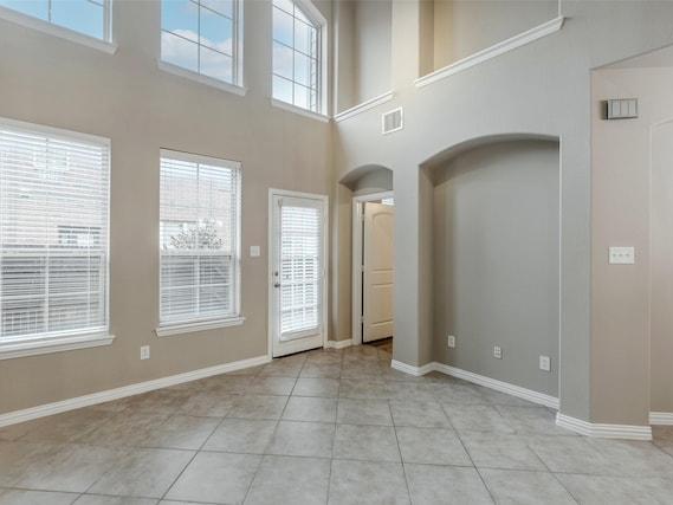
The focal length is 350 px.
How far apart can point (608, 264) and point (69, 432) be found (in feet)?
13.4

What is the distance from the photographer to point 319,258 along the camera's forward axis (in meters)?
4.75

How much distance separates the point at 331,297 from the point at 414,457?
2.70 metres

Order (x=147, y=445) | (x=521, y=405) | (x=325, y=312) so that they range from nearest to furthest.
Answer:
(x=147, y=445) < (x=521, y=405) < (x=325, y=312)

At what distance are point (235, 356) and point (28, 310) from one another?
1.93 meters

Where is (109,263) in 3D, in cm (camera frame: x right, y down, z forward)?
(-202, 10, 300)

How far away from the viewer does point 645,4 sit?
2380 millimetres

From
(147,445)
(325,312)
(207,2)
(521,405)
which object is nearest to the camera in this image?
(147,445)

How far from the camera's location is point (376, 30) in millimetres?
4742

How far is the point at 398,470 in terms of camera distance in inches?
84.0

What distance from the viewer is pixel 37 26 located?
264cm

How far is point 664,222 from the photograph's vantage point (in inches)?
110

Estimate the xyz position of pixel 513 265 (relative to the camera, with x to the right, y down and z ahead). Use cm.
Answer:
(167, 12, 338)

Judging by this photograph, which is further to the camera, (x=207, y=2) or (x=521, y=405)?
(x=207, y=2)

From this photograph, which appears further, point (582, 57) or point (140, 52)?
point (140, 52)

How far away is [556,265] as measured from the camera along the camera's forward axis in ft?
10.2

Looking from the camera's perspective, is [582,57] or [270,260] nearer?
[582,57]

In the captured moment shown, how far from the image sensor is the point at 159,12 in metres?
3.28

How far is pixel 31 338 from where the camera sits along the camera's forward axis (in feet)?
8.69

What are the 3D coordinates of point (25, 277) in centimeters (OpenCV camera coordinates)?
(-245, 20, 263)

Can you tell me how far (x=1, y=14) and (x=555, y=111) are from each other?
4.26 m

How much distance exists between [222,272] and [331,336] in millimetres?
1818

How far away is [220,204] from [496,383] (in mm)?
3366
